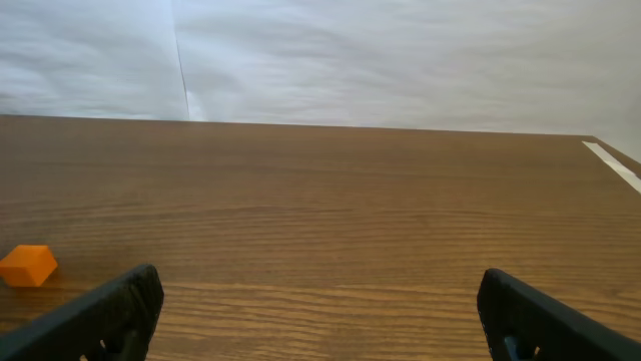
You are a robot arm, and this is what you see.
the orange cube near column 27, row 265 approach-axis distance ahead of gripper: 14 cm
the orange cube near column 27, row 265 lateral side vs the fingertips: left
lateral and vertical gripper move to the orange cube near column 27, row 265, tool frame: left 26 cm, then down 13 cm
